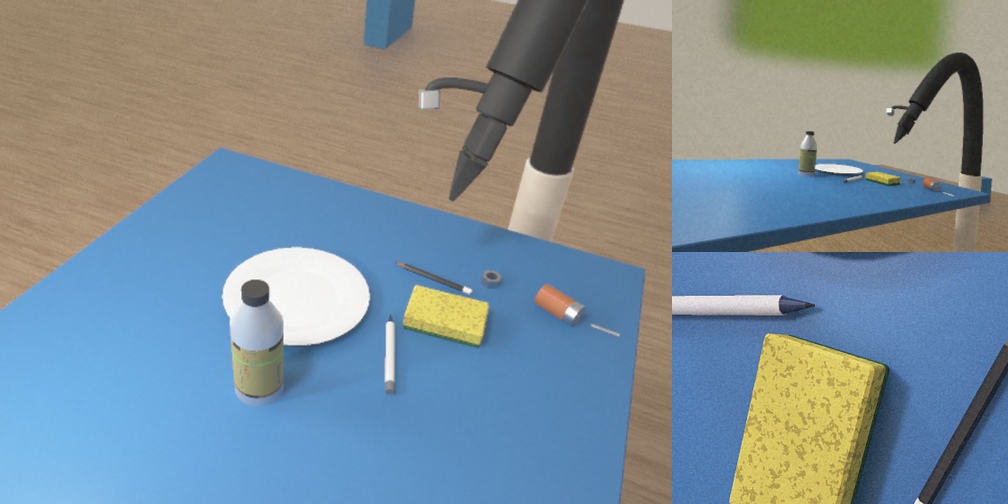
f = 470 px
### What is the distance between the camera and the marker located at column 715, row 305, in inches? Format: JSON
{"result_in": 11.8}

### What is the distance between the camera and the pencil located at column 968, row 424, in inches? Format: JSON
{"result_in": 9.4}

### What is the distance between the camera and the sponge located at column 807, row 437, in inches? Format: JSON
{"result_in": 10.3}

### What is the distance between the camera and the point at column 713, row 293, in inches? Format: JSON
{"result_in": 12.4}

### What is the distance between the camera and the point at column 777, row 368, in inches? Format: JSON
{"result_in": 10.5}

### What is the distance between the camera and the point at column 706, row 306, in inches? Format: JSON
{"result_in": 12.0}

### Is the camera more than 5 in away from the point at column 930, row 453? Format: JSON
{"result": true}

